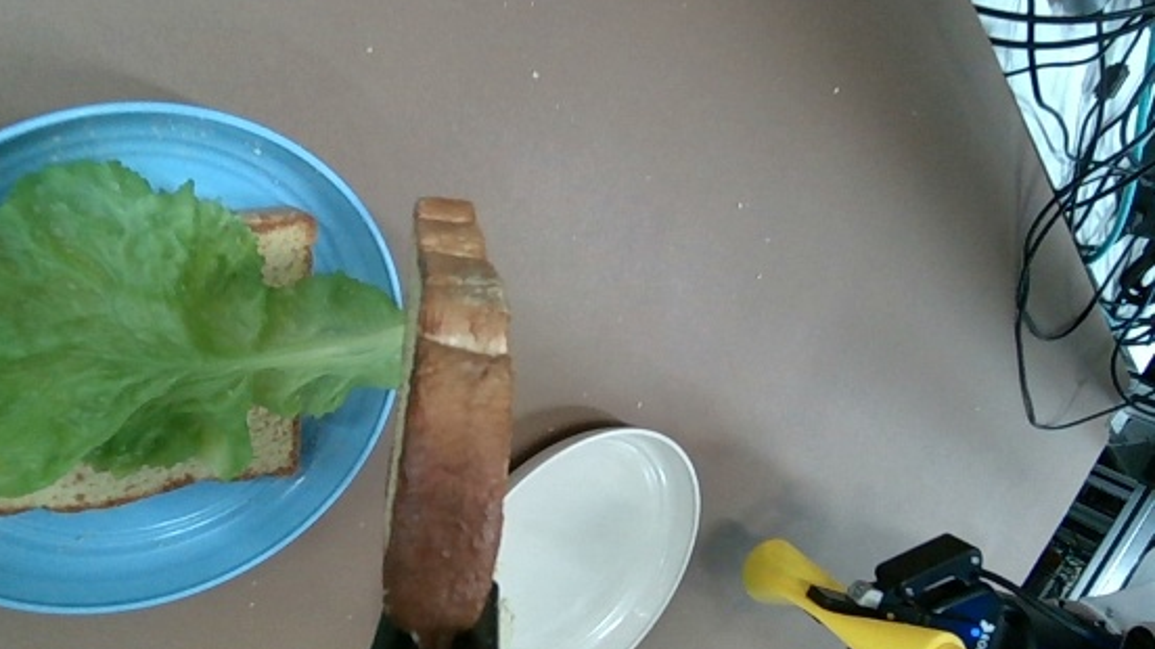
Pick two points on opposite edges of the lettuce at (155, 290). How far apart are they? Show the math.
Actual size ≈ 10.4 cm
Edge pixels: (146, 179), (171, 465)
Size in the image = √((171 - 146)² + (465 - 179)²) = 287 px
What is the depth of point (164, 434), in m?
0.29
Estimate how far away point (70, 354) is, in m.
0.26
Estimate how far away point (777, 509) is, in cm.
66.0
